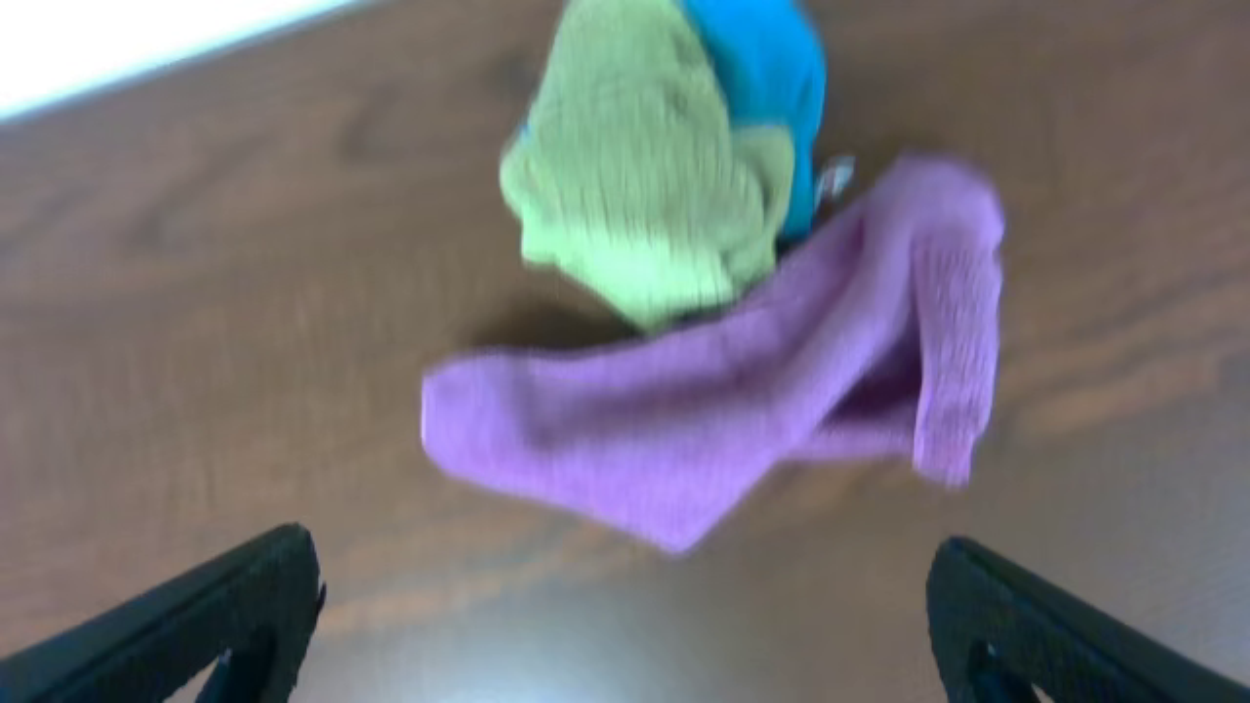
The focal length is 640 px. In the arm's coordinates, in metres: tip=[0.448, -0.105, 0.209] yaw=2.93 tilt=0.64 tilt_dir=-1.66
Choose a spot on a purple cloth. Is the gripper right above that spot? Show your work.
Purple cloth: pixel (631, 432)
Spot straight below the gripper: (657, 521)
Gap right in the image ≈ -0.010 m
Gap up in the image ≈ 0.035 m
Image right, in the arm's axes = (cos(yaw), sin(yaw)) = (cos(2.93), sin(2.93)) = (-0.978, 0.210)
Image up, in the arm's axes = (-sin(yaw), cos(yaw)) = (-0.210, -0.978)
Move = gap right × image right + gap up × image up = -0.010 × (-0.978, 0.210) + 0.035 × (-0.210, -0.978) = (0.002, -0.036) m
New position = tip + move = (0.448, -0.105) + (0.002, -0.036) = (0.450, -0.141) m
Length of the move = √(0.002² + (-0.036)²) = 0.036 m
Lined up (within 0.02 m)? 0.036 ≥ 0.02, so no
